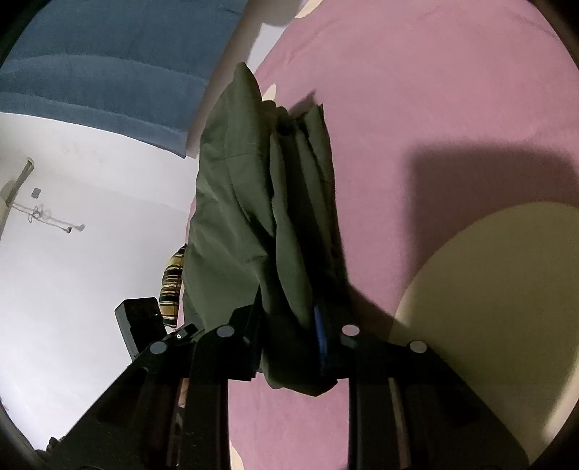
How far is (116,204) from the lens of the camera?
3.870 feet

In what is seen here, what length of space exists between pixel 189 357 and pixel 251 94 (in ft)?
0.528

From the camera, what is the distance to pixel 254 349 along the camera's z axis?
0.245 feet

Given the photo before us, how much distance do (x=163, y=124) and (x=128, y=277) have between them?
932mm

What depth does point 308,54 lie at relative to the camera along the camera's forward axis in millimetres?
224

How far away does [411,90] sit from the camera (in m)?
0.085

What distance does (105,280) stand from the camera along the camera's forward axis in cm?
98.6

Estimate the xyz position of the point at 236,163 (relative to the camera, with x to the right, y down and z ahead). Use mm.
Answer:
(-34, -47, 138)

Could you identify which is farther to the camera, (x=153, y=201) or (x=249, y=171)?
(x=153, y=201)

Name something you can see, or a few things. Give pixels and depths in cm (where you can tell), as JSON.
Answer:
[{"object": "bedspread", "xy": [416, 109]}, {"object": "shirt", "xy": [253, 203], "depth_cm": 13.1}]

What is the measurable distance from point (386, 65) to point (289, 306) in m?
0.156

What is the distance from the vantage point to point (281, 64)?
31.3cm

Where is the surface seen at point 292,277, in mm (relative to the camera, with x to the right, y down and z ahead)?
(2, 20, 106)

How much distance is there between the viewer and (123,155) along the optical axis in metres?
0.932

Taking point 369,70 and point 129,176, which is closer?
point 369,70

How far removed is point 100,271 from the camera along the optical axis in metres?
0.983

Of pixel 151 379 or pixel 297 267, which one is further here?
pixel 297 267

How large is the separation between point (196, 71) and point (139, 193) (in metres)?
1.044
